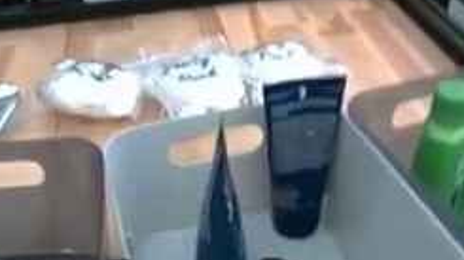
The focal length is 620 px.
Edge to edge, the dark blue tube at 300,99 spans 3.6 cm.
The physical length of the white packet at 89,88 comes to roughly 7.9 cm.
Of the two, the white packet at 89,88 and the light grey tray, the one nearest the camera is the light grey tray.
The camera sees the dark blue tube at 300,99 at a depth of 33.6 cm.
